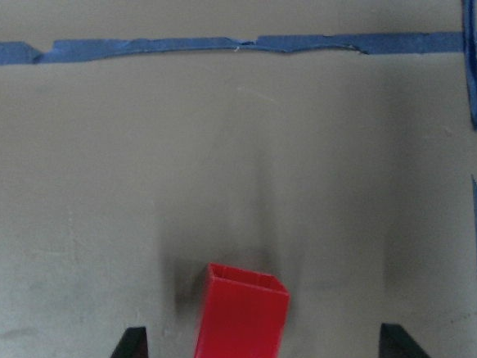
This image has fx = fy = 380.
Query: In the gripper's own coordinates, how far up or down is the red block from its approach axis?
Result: Offset is 21 mm up.
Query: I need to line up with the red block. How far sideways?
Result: That's 7 mm left.
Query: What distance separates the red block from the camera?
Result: Roughly 141 mm.
